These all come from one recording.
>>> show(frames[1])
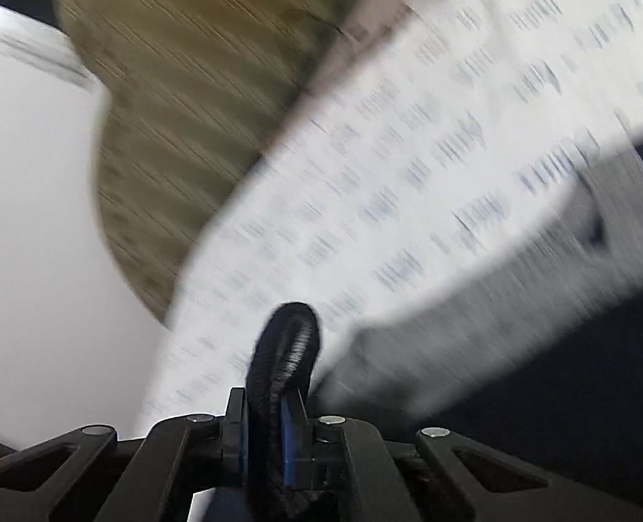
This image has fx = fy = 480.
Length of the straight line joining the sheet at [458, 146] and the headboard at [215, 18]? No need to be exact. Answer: 73 cm
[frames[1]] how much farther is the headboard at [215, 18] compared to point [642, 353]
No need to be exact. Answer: 69 cm
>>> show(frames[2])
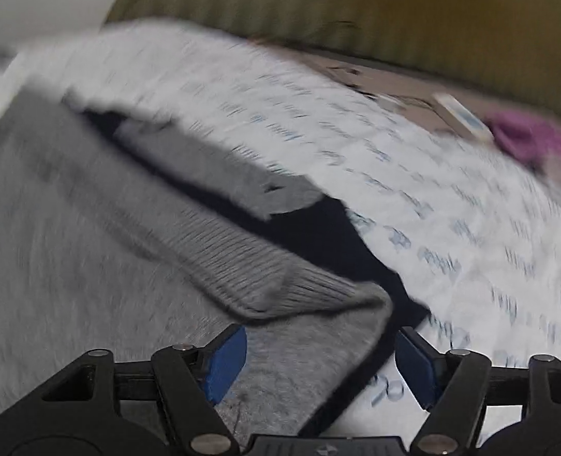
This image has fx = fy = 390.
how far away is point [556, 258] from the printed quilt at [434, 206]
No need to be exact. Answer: 14 cm
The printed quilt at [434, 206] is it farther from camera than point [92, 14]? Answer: no
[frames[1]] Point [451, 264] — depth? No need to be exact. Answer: 25 cm
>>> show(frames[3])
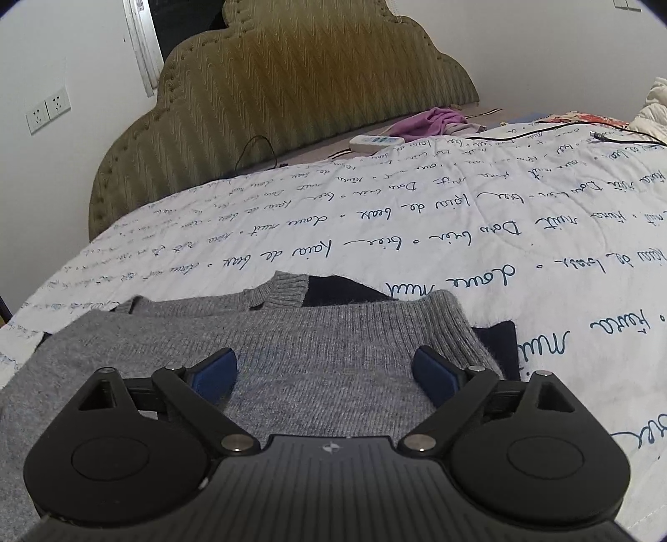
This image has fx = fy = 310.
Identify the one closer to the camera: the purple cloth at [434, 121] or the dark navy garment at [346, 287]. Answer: the dark navy garment
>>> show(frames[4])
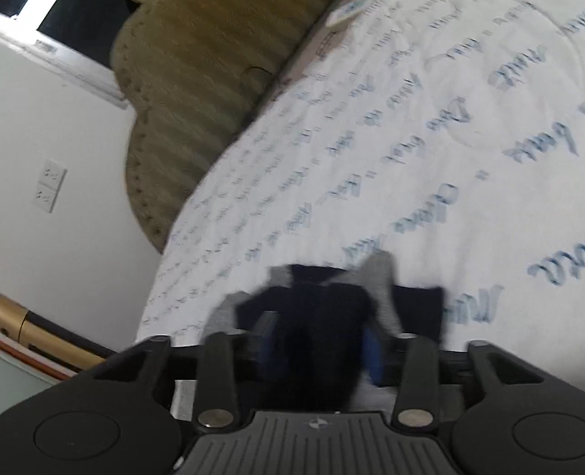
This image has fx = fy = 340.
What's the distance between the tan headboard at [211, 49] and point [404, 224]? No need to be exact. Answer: 102 cm
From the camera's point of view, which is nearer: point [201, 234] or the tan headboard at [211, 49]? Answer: point [201, 234]
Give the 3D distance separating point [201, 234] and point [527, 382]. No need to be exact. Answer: 61 cm
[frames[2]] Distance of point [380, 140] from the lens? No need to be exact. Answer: 45 cm
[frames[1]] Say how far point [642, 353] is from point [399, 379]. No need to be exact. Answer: 13 cm
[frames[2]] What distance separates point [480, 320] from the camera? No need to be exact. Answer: 24 cm
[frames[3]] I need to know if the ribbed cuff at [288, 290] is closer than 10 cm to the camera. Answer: no
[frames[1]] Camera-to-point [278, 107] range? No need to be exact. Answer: 91 cm
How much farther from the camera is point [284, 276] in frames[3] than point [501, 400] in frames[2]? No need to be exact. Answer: 15 cm
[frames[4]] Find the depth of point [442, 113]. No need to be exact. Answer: 20 cm
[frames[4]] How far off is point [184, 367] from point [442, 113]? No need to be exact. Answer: 21 cm
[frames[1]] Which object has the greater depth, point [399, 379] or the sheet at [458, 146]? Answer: the sheet at [458, 146]
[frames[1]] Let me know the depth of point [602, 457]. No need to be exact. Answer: 13 cm
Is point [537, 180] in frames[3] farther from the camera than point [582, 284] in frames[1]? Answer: yes
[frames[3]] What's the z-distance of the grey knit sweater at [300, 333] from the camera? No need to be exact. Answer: 16 cm
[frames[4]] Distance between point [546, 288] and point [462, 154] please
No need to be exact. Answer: 10 cm
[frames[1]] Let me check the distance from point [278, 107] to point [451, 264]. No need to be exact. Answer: 74 cm
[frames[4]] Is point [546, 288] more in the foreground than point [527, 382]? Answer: no
